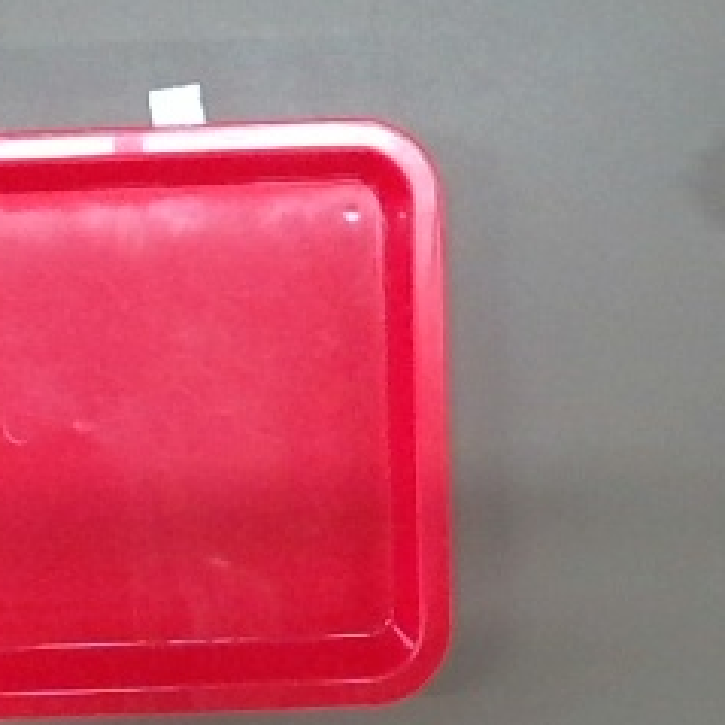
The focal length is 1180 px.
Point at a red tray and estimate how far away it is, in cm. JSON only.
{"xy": [80, 408], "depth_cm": 54.9}
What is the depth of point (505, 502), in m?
0.557
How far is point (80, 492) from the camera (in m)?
0.554
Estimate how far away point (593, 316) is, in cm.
54.6
